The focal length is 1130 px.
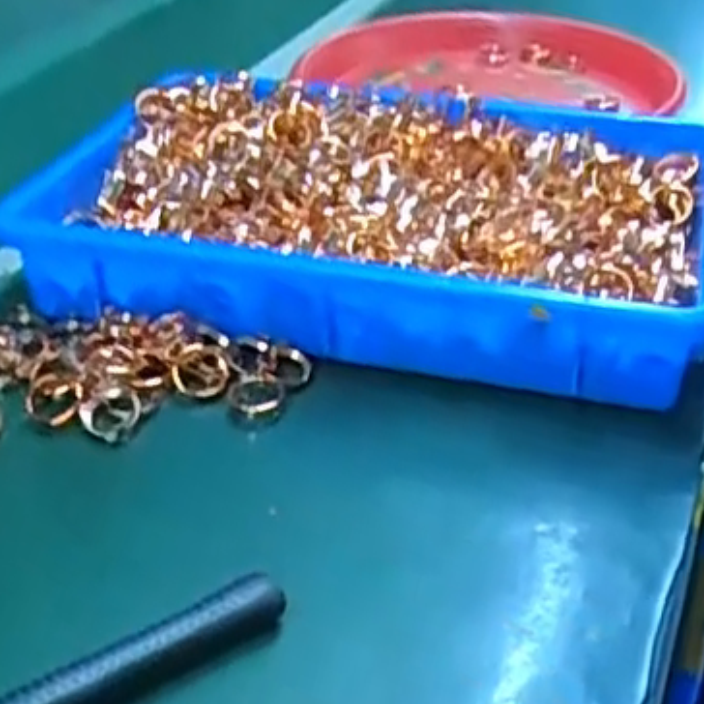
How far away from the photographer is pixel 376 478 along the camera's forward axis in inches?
19.83

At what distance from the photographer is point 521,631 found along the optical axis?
1.408 ft

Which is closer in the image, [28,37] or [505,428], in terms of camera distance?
[505,428]

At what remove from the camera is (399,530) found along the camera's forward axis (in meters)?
0.480

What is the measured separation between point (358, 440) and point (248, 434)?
0.172 ft

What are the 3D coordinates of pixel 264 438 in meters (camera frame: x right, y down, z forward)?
(-0.041, 0.040, 0.530)

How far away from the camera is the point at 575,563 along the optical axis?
1.506 feet

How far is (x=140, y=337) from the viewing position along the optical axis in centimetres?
56.3

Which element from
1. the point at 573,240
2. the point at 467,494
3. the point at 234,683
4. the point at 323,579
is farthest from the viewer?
the point at 573,240

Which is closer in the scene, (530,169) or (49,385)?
(49,385)

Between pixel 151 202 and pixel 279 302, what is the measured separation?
0.439ft

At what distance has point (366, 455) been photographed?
0.514 meters

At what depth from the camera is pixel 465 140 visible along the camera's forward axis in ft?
2.240

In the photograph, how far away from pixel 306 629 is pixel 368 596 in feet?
0.091

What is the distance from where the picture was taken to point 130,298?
57.8cm

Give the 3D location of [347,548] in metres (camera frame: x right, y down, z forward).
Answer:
(-0.002, 0.081, 0.463)

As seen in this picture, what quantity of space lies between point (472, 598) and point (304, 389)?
0.151 meters

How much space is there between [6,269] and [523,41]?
47.1cm

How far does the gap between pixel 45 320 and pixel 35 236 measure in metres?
0.053

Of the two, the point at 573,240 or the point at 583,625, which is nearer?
the point at 583,625

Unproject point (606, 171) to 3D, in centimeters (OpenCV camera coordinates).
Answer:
(15.0, -10.7, 66.5)

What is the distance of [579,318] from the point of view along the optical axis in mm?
506

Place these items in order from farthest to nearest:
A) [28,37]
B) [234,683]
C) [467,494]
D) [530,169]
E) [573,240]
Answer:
[28,37] → [530,169] → [573,240] → [467,494] → [234,683]
